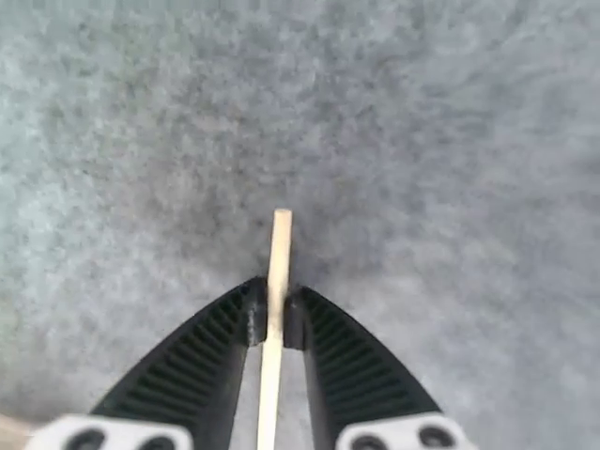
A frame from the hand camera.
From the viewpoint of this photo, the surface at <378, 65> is 100 millimetres away.
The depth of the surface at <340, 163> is 110 millimetres.
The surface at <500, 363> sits 126 millimetres from the camera.
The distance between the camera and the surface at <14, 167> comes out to 126 millimetres.
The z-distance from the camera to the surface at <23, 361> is 155 millimetres.
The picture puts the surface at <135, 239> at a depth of 128 millimetres.
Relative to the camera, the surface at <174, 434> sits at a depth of 74 millimetres.
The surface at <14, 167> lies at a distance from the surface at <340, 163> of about 95 millimetres.
